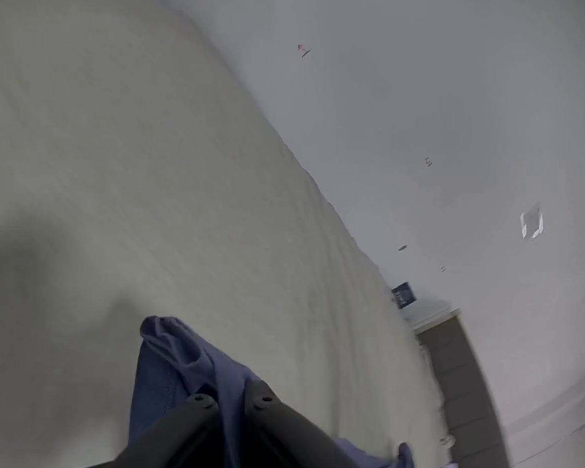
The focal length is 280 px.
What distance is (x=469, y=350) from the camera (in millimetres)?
1277

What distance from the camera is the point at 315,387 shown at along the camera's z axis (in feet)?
0.971

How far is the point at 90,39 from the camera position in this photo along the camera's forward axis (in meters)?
0.226

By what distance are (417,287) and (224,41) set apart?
1501 millimetres

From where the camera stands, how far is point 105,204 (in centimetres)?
16.6

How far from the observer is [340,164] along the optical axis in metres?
1.149

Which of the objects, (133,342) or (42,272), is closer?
(42,272)

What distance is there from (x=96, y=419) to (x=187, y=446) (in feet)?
0.273

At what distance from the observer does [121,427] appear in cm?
10.4

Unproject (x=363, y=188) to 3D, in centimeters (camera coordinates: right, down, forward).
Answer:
(30.7, -19.5, 120.7)

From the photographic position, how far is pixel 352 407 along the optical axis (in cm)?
36.0

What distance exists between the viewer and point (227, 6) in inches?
31.90

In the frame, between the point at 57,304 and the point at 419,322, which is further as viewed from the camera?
the point at 419,322

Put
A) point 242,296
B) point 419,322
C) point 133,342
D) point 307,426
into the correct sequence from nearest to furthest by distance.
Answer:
point 307,426
point 133,342
point 242,296
point 419,322

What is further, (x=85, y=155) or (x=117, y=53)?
(x=117, y=53)

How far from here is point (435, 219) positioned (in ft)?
4.224

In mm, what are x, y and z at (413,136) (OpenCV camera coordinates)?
(512, -404, 1088)

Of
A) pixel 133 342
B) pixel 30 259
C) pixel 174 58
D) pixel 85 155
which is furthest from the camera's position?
pixel 174 58

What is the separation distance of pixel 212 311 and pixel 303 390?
143 mm

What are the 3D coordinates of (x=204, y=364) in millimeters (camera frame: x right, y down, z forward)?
(-33, 52, 100)

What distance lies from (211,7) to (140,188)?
39.80 inches

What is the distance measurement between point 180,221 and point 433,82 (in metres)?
1.165

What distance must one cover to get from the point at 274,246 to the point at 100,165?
249 mm
